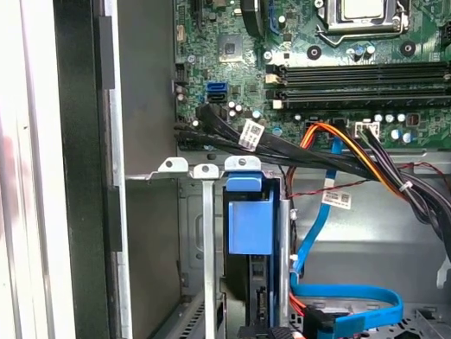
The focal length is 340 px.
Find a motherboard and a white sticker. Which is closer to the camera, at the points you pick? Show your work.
Motherboard: pixel (382, 65), depth ≈ 27.6 cm
White sticker: pixel (253, 131), depth ≈ 23.0 cm
Comparison: 23.0 < 27.6
Closer: white sticker
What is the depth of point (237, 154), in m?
0.250
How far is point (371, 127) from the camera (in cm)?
27.1
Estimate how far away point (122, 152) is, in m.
0.161
